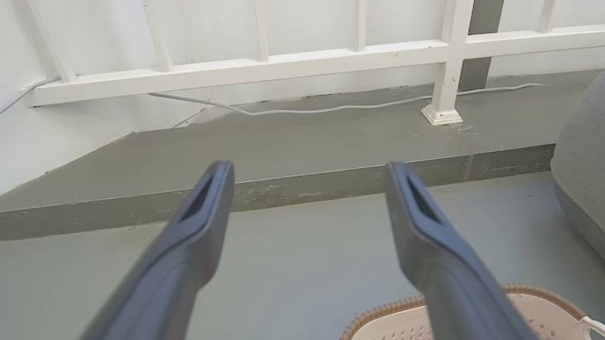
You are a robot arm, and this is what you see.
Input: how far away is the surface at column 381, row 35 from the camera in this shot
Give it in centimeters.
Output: The depth is 96.2 cm.
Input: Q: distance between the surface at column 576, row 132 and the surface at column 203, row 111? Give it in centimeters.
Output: ~76.8 cm
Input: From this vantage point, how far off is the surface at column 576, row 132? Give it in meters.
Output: 0.569 m from the camera.
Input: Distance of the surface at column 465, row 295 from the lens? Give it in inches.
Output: The depth is 2.6 in.
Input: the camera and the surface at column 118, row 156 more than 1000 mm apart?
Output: Nope.
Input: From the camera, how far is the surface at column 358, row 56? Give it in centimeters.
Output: It's 72.8 cm away.
